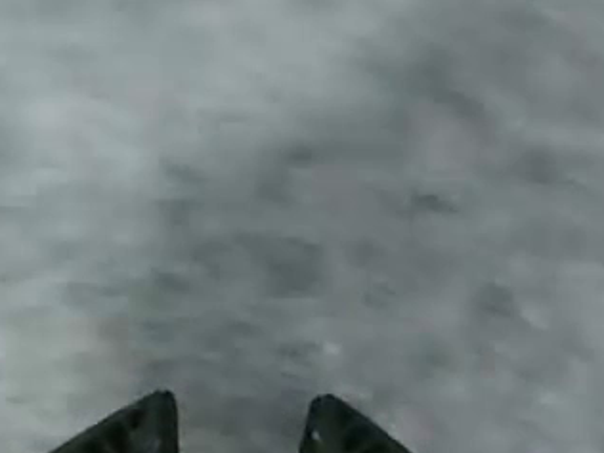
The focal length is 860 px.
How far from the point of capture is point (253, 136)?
0.119 meters

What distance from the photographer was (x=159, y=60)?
0.116 meters

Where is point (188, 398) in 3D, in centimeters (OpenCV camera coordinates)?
(-1.7, 2.5, 12.4)

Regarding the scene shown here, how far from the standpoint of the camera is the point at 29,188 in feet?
0.384

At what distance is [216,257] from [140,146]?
1.9 cm

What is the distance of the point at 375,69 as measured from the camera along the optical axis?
0.120 meters

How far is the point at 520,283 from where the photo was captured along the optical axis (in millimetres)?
126

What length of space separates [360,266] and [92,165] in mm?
40

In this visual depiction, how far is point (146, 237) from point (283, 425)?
3.4 cm

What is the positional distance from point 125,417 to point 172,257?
0.023 metres

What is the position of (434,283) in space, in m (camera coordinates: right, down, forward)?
(0.019, 0.008, 0.125)

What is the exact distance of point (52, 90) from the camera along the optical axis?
0.116 m

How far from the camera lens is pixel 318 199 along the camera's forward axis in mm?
121

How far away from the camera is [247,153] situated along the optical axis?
11.9 cm

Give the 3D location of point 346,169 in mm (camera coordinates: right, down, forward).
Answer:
(6, -8, 121)

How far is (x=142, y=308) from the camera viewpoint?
0.397ft
